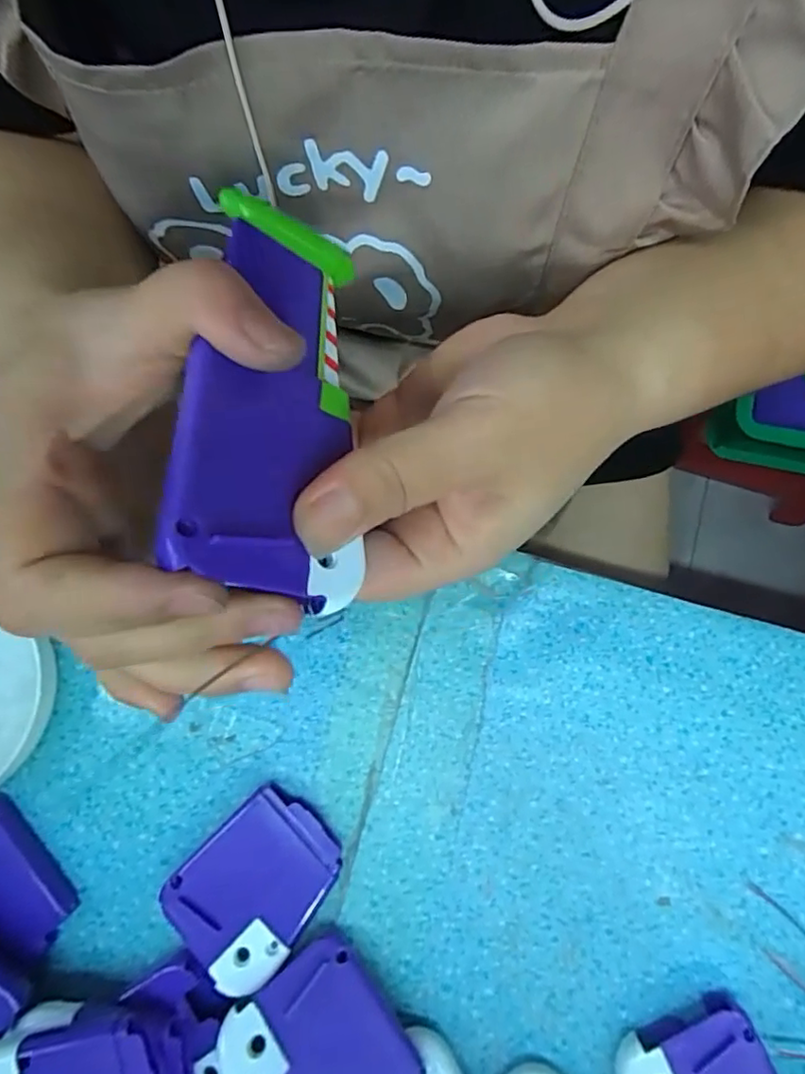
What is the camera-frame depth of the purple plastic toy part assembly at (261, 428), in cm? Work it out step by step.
Edges: (302, 223), (238, 590)
Actual span across the line of sight: about 10.1 cm
Span in the image = sqrt((302 - 238)^2 + (590 - 223)^2) = 373 px
Focal length: about 600 px
Distance from the camera = focal length * actual span / span in the image = 600 * 10.1 / 373 = 16.2 cm
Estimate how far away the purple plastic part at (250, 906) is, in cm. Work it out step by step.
Edges: (192, 958), (325, 825)
Actual span across the line of sight: about 7.2 cm
Span in the image = sqrt((325 - 192)^2 + (958 - 825)^2) = 188 px
Distance from the camera = focal length * actual span / span in the image = 600 * 7.2 / 188 = 23.0 cm
